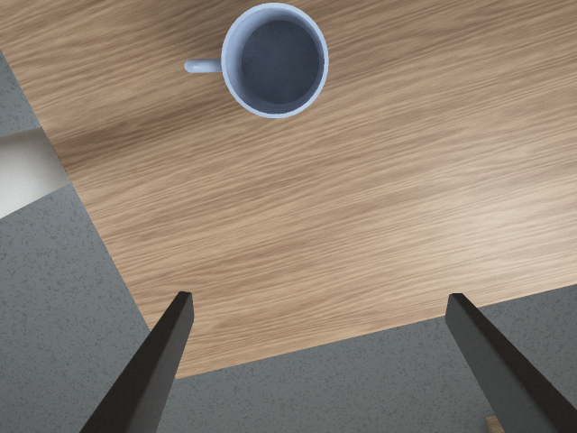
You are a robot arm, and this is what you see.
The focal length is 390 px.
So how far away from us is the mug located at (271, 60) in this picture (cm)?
35.9
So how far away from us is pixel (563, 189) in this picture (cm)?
40.0
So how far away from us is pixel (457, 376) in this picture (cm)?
145.4
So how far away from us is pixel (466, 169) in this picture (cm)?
39.5
